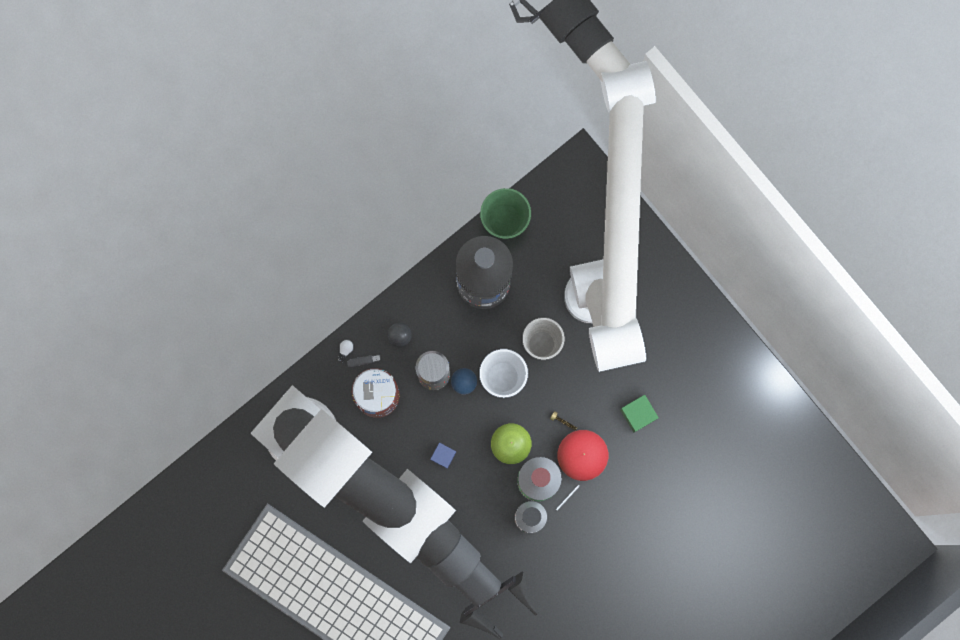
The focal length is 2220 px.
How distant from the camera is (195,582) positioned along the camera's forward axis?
141.63 inches

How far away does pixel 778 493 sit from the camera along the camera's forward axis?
3615mm

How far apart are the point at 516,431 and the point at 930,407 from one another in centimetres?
66.4

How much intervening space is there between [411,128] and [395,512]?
1.485 m

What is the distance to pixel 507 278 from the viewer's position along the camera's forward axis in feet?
11.199

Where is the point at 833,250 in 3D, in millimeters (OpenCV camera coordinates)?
(700, -138, 4398)

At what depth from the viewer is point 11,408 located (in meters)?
4.360

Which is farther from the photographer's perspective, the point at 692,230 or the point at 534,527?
the point at 692,230

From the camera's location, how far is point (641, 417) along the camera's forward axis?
3.584 m

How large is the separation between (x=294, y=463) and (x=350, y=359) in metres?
0.681

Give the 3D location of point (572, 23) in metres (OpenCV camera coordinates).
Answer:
(0.142, -0.455, 3.406)

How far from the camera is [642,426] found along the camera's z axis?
358.2cm

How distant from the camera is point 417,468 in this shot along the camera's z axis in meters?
3.618

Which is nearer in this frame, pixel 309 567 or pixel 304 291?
pixel 309 567

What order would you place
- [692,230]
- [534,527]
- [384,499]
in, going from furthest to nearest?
[692,230] → [534,527] → [384,499]

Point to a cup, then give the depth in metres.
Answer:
(505, 213), 3.658 metres

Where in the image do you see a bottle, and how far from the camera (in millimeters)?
[539, 479], 3448 millimeters

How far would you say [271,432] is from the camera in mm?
3397

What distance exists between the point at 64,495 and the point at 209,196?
65.3cm
